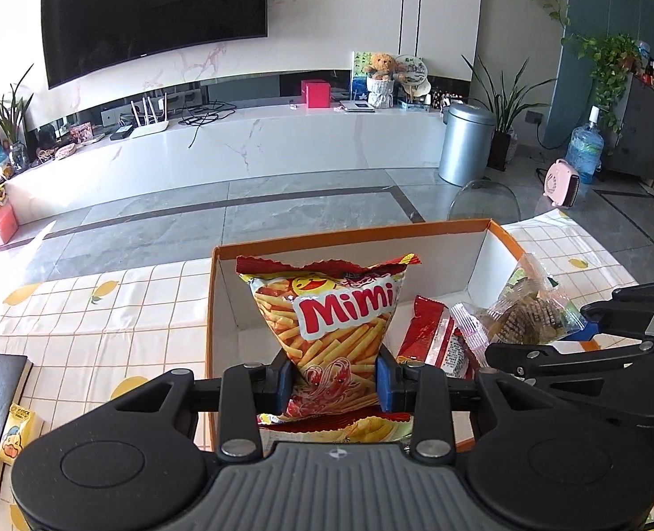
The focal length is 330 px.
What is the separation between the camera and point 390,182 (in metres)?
1.534

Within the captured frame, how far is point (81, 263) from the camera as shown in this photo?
1.084 metres

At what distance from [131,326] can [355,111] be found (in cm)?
144.0

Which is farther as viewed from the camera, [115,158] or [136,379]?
[115,158]

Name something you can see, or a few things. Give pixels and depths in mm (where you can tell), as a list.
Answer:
- small yellow card [19, 434]
- orange-rimmed white box [350, 238]: 309 mm

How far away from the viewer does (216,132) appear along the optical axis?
137.2 cm

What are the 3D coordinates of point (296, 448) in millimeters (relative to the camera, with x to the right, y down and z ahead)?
(-7, 38, 61)

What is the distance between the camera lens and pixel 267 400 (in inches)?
3.89

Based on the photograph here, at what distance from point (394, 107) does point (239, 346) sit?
62.86 inches

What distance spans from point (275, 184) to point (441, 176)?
2.773ft

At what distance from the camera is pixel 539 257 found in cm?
46.6

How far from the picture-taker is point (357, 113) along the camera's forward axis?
145.3 cm

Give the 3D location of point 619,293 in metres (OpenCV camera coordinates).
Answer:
(0.175, 0.016, 0.141)

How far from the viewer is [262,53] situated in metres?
1.377

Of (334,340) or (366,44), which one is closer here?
(334,340)

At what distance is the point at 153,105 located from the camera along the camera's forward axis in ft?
4.483

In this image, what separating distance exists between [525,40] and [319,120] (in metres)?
1.489

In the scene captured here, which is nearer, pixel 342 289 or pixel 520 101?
pixel 342 289
